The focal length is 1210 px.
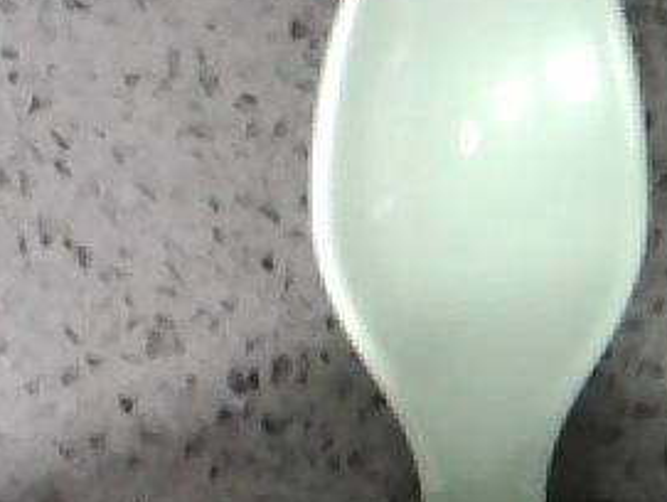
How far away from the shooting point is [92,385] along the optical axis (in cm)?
13.8

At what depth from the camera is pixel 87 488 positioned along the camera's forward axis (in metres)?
0.139

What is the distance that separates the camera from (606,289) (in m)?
0.120

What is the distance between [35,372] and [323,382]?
1.26 inches

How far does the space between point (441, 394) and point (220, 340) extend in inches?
1.12

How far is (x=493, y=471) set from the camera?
117 millimetres

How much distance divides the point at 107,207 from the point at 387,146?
0.112 feet

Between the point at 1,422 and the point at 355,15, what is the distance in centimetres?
6.0

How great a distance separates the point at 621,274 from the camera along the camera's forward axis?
0.120 meters

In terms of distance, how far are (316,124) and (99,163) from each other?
26 millimetres

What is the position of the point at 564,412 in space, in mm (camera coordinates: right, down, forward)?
(23, 16, 119)

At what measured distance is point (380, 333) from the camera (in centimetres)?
12.1

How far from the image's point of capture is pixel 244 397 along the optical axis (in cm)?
13.5

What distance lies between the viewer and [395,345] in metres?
0.121

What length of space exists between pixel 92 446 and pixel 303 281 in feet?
0.099

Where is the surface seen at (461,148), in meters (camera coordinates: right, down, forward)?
(0.013, -0.010, 0.121)

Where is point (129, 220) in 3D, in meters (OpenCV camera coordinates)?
(-0.022, -0.003, 0.137)

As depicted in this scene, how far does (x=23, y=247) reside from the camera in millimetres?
139
